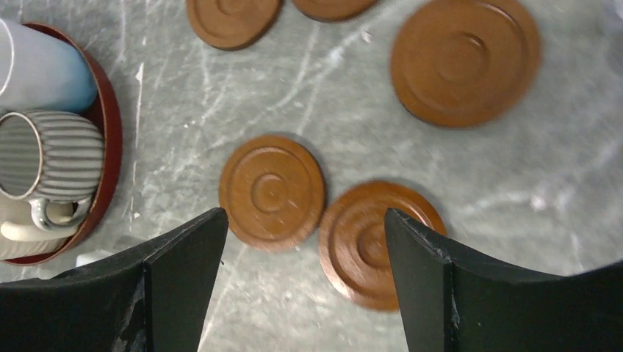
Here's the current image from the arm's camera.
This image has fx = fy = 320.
**Find the depth of point <16, 236>.**
31.8 cm.

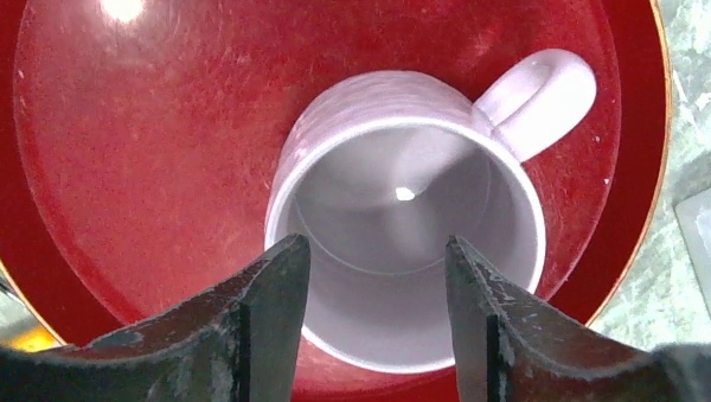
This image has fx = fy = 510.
**Find the depth of point <225, 367>.**
8.0 cm.

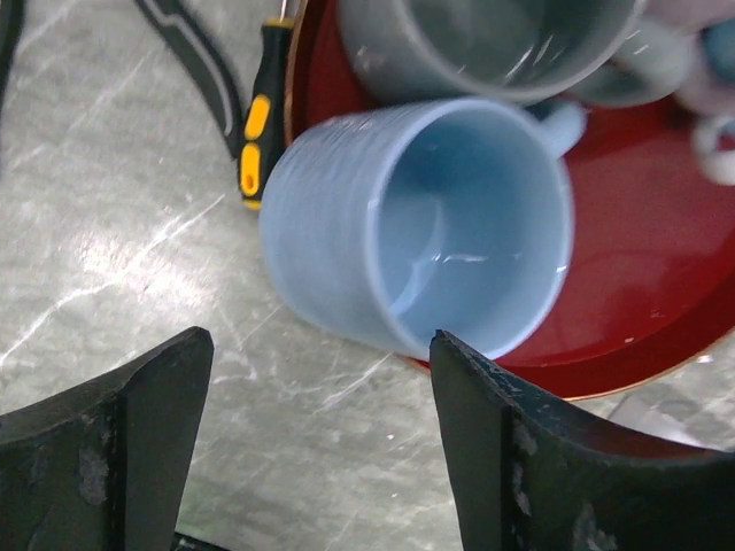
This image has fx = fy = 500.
**Find the depth of point <71, 51>.**
21.8 cm.

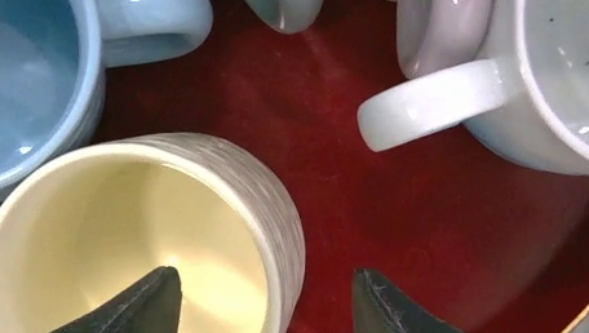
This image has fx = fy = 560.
**Find the depth of point <544, 163>.**
18.3 cm.

